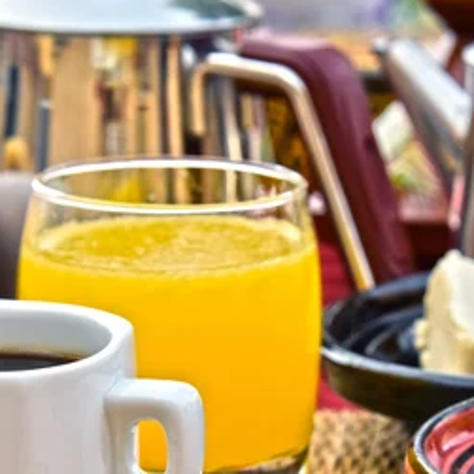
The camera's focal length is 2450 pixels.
[INFO] the teapot handle at x=327, y=142 width across: 0.054 metres
[INFO] the white coffee cup at x=2, y=465 camera range: 0.567 metres
[INFO] camera-nearest of the teapot handle at x=327, y=142 and the glass of orange juice at x=195, y=299: the glass of orange juice
